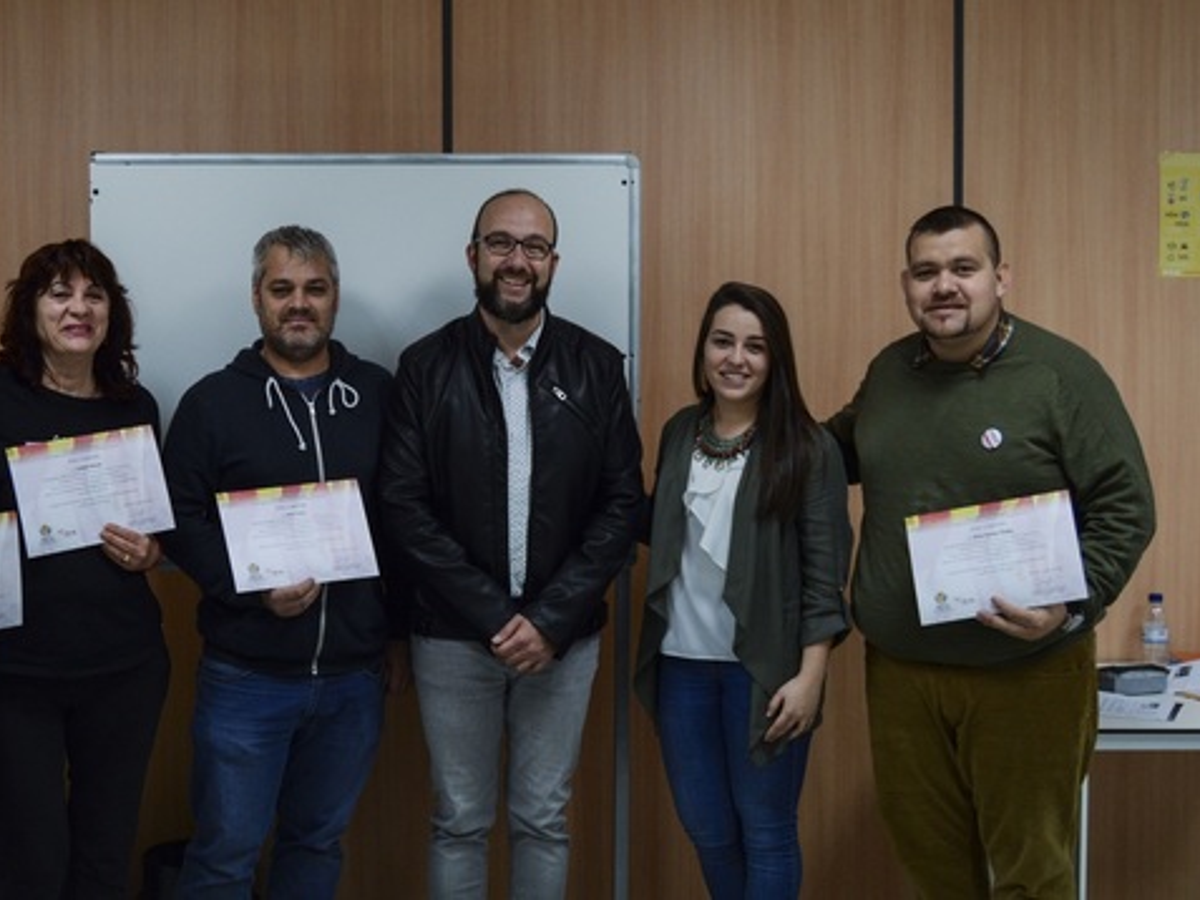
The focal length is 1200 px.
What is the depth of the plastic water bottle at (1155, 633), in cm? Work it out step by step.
Edge pixels: (1153, 591), (1155, 664)
Actual size ≈ 20.2 cm
Size in pixels = √((1155 - 1153)² + (664 - 591)²) = 73 px
Distance = focal length × actual size / size in pixels = 1200 × 20.2 / 73 = 332.1 cm
